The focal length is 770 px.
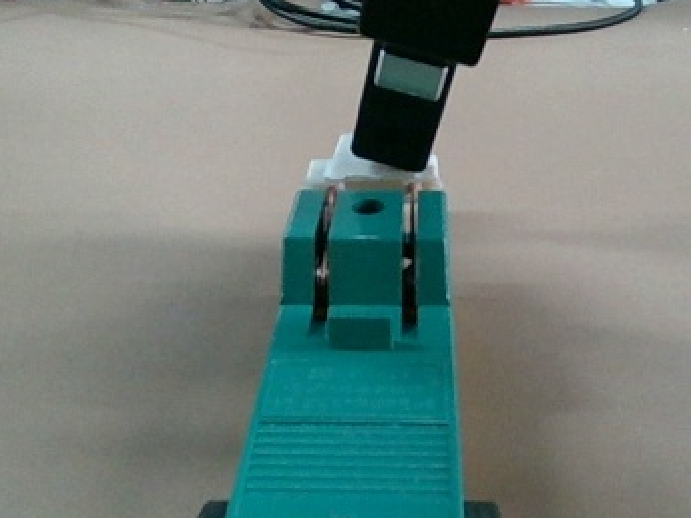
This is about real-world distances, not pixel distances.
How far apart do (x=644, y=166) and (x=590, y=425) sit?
0.172 meters

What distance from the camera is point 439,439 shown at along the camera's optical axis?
0.150 m

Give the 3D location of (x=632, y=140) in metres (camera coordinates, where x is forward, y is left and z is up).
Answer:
(0.353, -0.134, 0.055)

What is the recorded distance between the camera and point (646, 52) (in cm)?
47.1

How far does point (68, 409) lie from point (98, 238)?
97 mm

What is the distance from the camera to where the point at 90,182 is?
0.336 m

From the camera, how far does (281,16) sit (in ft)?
1.772

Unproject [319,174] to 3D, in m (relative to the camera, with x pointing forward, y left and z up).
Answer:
(0.221, 0.007, 0.024)

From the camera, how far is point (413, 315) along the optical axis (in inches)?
7.40

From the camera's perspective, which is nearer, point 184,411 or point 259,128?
point 184,411

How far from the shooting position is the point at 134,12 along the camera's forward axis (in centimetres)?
58.9

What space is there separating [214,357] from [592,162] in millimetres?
194

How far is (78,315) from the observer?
0.819 feet

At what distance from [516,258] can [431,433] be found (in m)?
0.127

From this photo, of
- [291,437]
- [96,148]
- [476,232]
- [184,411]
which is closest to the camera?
[291,437]

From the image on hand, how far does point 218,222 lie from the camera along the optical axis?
30.1 centimetres

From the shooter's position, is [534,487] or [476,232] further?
[476,232]

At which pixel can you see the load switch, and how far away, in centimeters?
[347,437], 15.2 centimeters
